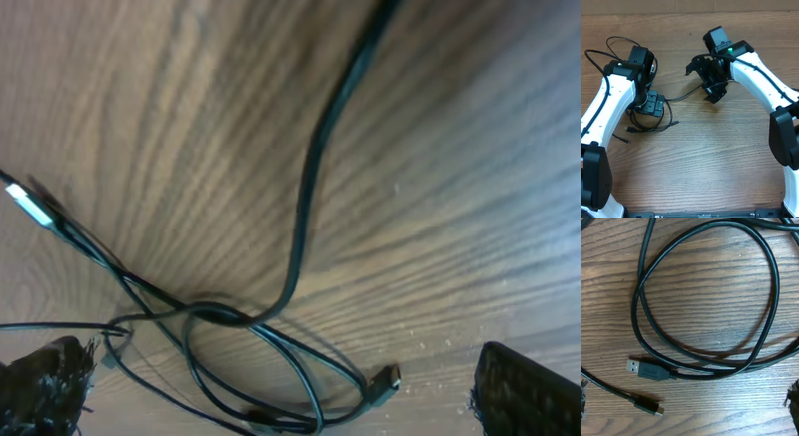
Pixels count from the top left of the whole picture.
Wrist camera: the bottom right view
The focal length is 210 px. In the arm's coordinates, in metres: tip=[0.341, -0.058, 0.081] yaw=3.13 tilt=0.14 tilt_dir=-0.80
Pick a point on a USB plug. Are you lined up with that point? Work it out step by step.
USB plug: pixel (640, 370)
Going straight down, the gripper lands at: (700, 322)
Gap right in the image ≈ -0.053 m
Gap up in the image ≈ -0.048 m
Image right, in the arm's axes = (cos(yaw), sin(yaw)) = (cos(3.13), sin(3.13)) = (-1.000, 0.012)
Image up, in the arm's axes = (-sin(yaw), cos(yaw)) = (-0.012, -1.000)
Move = gap right × image right + gap up × image up = -0.053 × (-1.000, 0.012) + (-0.048) × (-0.012, -1.000) = (0.054, 0.047) m
Target = tip + move = (0.341, -0.058) + (0.054, 0.047) = (0.395, -0.011) m
Distance to move = √(0.054² + 0.047²) = 0.072 m
Lined up (within 0.02 m)? 0.072 ≥ 0.02, so no
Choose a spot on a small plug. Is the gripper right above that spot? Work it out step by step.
Small plug: pixel (649, 408)
Going straight down, the gripper lands at: (700, 322)
Gap right in the image ≈ -0.048 m
Gap up in the image ≈ -0.092 m
Image right, in the arm's axes = (cos(yaw), sin(yaw)) = (cos(3.13), sin(3.13)) = (-1.000, 0.012)
Image up, in the arm's axes = (-sin(yaw), cos(yaw)) = (-0.012, -1.000)
Move = gap right × image right + gap up × image up = -0.048 × (-1.000, 0.012) + (-0.092) × (-0.012, -1.000) = (0.049, 0.091) m
Target = tip + move = (0.341, -0.058) + (0.049, 0.091) = (0.390, 0.033) m
Distance to move = √(0.049² + 0.091²) = 0.103 m
Lined up (within 0.02 m)? 0.103 ≥ 0.02, so no
